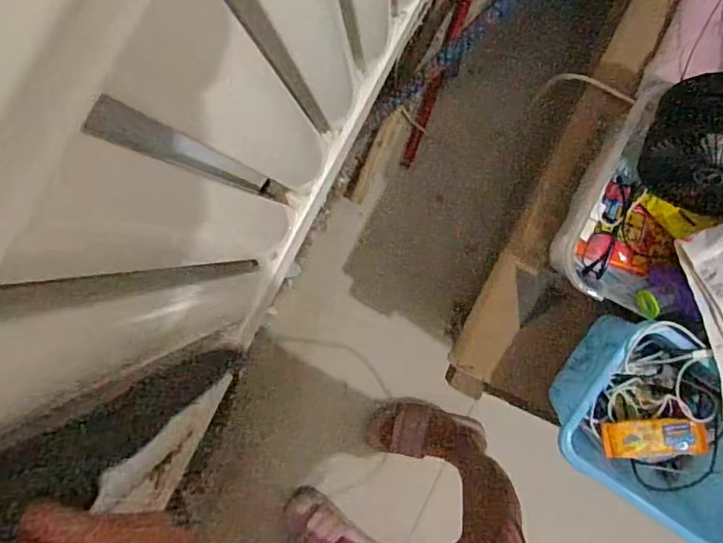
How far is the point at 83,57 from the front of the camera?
0.225m

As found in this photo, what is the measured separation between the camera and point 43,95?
0.217 meters

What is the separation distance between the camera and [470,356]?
29.37 inches

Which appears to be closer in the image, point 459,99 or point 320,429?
point 459,99

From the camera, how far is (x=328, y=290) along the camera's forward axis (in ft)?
3.774

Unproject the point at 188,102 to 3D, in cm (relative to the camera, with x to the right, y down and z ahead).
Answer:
(-9.5, -9.8, 32.4)

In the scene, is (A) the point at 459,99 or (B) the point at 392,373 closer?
(A) the point at 459,99

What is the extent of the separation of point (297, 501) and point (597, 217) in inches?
33.20

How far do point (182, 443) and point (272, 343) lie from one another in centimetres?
36.1

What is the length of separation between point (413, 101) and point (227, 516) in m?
0.885

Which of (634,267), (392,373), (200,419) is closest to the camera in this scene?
(634,267)

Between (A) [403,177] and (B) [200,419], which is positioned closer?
(B) [200,419]

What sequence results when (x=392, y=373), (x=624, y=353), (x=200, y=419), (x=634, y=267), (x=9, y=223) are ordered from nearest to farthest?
(x=9, y=223) → (x=624, y=353) → (x=634, y=267) → (x=200, y=419) → (x=392, y=373)

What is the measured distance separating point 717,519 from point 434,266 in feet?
2.147

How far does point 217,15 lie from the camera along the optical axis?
0.306 metres

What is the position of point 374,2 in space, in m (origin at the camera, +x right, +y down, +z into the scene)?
(0.018, -0.319, 0.621)

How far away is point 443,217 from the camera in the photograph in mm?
1105

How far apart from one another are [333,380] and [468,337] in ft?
1.551

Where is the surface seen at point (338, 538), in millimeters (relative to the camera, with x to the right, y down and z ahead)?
(-30, 526, 1139)

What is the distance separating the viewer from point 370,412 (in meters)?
1.142

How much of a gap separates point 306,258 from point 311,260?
0.012 metres

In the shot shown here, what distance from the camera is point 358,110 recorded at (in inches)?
30.74

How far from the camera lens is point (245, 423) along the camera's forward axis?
1154 millimetres
